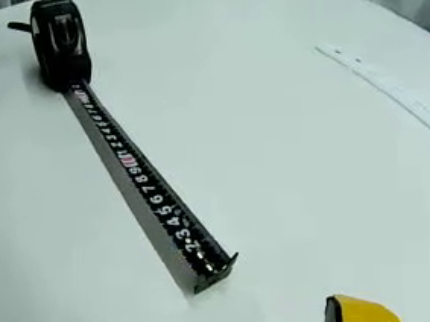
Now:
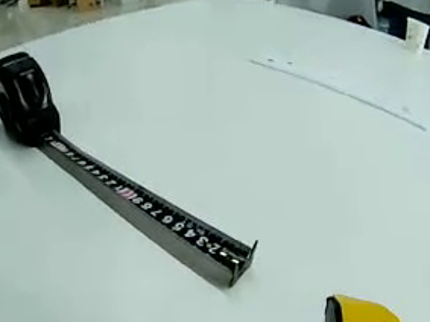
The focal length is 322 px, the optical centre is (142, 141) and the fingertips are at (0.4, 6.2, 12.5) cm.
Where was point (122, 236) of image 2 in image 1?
[112, 205]
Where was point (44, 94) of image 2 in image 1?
[78, 42]
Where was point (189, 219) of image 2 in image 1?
[178, 205]
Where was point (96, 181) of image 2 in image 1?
[103, 140]
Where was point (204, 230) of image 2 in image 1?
[189, 221]
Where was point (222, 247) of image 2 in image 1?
[200, 248]
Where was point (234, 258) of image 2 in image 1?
[209, 265]
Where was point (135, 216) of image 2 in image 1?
[128, 187]
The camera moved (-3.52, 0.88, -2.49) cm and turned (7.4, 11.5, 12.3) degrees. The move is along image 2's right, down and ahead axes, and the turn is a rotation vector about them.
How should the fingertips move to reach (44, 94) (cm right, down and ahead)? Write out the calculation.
Same point in image 1: (78, 42)
Lens distortion: small
Corrected for the turn = (78, 42) rotated by (-7.4, -11.5, -12.3) degrees = (-6, 104)
Shift in x = -6 - 44 = -50 px
Pixels from centre = -6 - 142 = -148 px
Depth = (focal length × move right - pixels from centre × move ahead) / shift = (322 × (-3.52) - (-148) × (-2.49)) / (-50) = (-1133.44 - 368.52) / (-50) = -1501.96 / (-50) = 30.0 cm
Right of the camera ≈ -9.5 cm
Down from the camera ≈ -4.5 cm
Offset = (right, down, depth) - fingertips = (-9.5, -4.5, 30.0) - (0.4, 6.2, 12.5) = (-9.9, -10.7, 17.5) cm
Between the fingers? no
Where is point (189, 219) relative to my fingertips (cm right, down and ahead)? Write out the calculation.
Same point in image 1: (178, 205)
Lens distortion: small
Corrected for the turn = (178, 205) rotated by (-7.4, -11.5, -12.3) degrees = (131, 246)
Shift in x = 131 - 189 = -58 px
Pixels from centre = 131 - 142 = -11 px
Depth = (focal length × move right - pixels from centre × move ahead) / shift = (322 × (-3.52) - (-11) × (-2.49)) / (-58) = (-1133.44 - 27.39) / (-58) = -1160.83 / (-58) = 20.0 cm
Right of the camera ≈ 3.0 cm
Down from the camera ≈ 5.0 cm
Offset = (right, down, depth) - fingertips = (3.0, 5.0, 20.0) - (0.4, 6.2, 12.5) = (2.6, -1.2, 7.5) cm
Between the fingers? no
